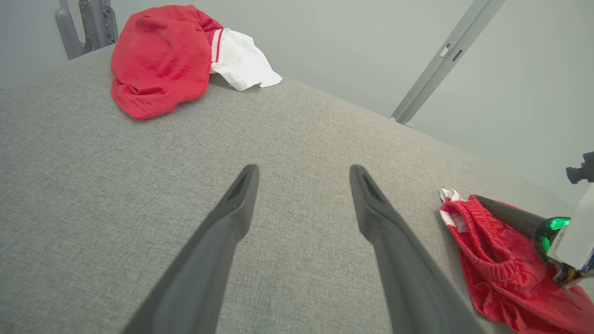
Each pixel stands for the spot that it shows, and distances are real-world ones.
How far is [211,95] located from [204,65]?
0.04 meters

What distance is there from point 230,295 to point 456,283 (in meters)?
0.21

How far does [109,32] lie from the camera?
2.088ft

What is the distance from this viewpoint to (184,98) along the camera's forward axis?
24.3 centimetres

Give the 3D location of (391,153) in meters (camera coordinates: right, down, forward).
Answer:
(0.137, -0.008, 0.325)

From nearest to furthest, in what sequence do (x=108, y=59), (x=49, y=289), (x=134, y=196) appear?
(x=49, y=289), (x=134, y=196), (x=108, y=59)

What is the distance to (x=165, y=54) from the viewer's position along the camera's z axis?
258mm

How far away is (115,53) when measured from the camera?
259mm

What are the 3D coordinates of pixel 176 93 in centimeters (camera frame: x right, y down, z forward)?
(-12.6, -7.0, 23.6)

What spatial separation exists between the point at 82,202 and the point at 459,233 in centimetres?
34.8

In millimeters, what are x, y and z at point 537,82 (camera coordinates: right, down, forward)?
(677, -215, 595)

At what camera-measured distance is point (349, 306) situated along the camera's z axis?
0.17m

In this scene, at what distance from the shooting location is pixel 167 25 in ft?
0.86

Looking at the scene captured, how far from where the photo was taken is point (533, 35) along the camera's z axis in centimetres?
53.1

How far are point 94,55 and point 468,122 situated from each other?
913mm

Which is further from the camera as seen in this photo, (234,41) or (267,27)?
(267,27)

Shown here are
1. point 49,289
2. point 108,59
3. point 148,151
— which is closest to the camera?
point 49,289

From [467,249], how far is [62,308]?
325 mm

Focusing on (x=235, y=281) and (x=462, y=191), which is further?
(x=462, y=191)

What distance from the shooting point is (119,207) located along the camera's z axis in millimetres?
164

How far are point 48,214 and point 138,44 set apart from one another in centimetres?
20.2

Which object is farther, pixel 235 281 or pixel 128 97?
pixel 128 97

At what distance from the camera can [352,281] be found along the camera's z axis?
184mm
